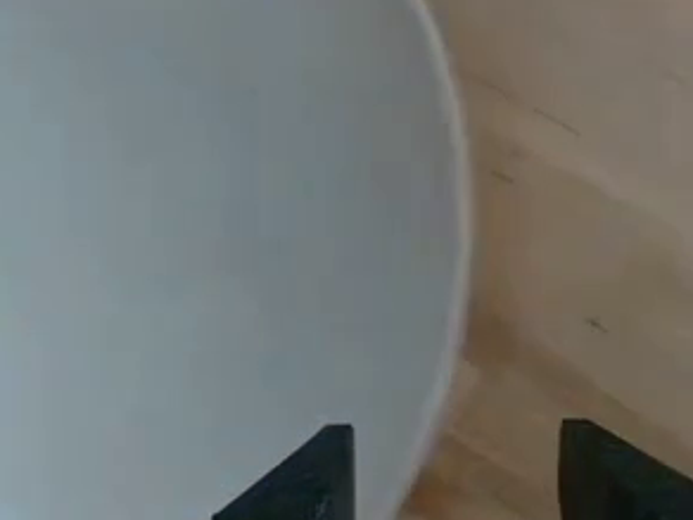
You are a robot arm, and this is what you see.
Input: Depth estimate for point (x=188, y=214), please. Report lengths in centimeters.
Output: Roughly 18.5 cm
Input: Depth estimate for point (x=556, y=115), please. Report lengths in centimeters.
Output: Roughly 15.9 cm
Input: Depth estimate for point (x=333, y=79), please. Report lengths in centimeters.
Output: Roughly 17.6 cm
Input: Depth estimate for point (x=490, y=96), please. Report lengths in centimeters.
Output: Roughly 16.4 cm
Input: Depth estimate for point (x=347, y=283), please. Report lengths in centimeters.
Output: Roughly 17.0 cm
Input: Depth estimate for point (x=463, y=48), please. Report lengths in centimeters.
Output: Roughly 16.7 cm
